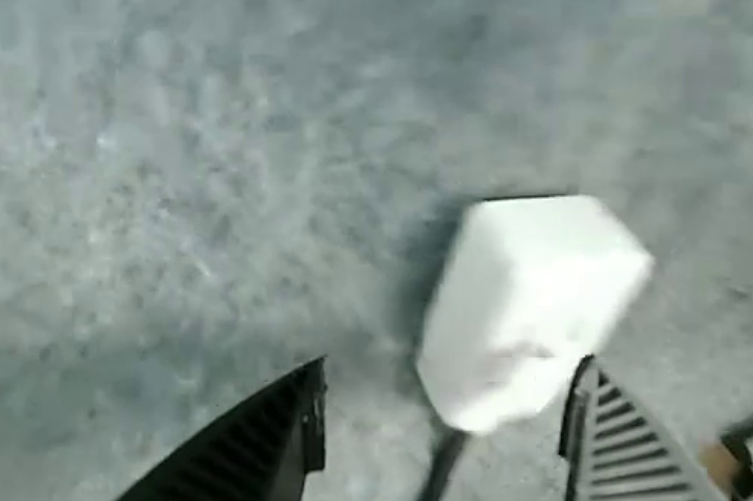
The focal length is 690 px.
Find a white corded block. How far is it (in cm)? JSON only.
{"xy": [526, 301], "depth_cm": 12.3}
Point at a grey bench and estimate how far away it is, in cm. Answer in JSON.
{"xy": [107, 147], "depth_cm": 12.1}
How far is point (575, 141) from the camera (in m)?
0.139
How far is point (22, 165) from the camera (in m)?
0.120
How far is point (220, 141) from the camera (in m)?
0.124
